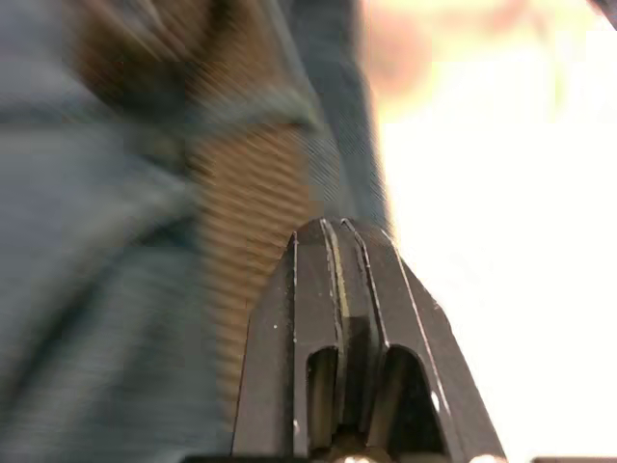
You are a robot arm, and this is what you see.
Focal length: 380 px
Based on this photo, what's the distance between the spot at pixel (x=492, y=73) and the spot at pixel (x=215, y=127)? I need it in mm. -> ~163 mm
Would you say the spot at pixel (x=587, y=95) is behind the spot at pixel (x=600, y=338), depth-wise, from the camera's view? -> yes
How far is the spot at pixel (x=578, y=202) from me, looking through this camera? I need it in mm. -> ~164 mm
